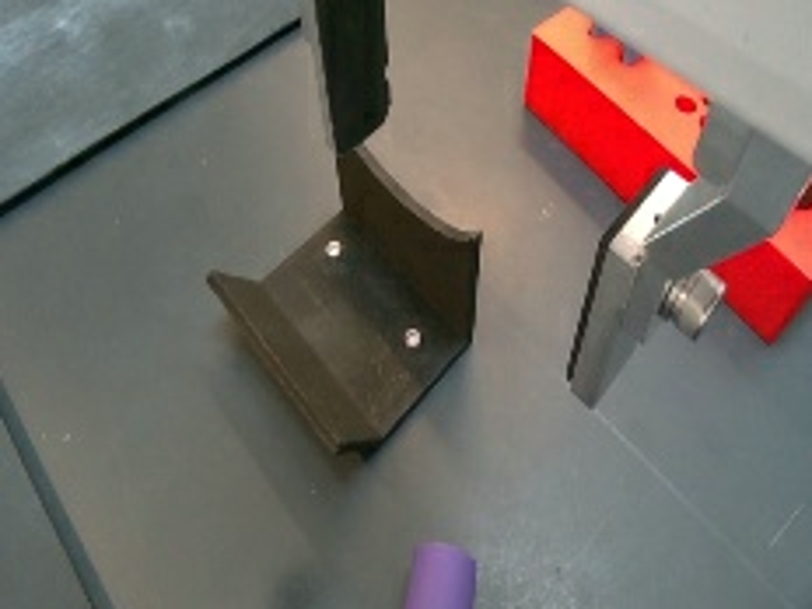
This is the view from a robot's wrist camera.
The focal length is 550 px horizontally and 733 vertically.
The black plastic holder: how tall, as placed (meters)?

approximately 0.060 metres

